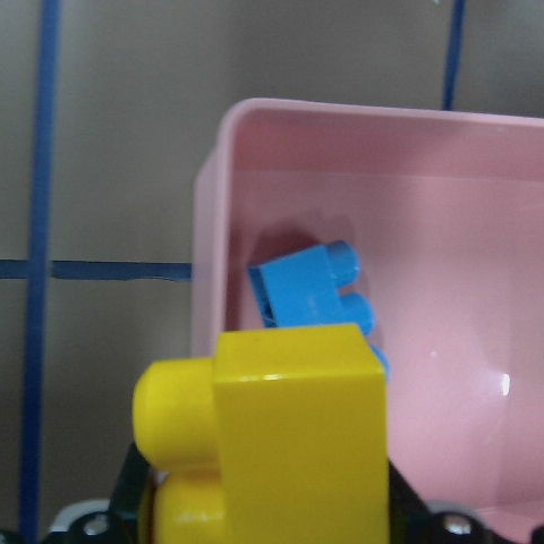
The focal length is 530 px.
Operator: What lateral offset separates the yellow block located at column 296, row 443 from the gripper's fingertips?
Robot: 0.5 centimeters right
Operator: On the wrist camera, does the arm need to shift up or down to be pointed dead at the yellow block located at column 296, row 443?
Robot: up
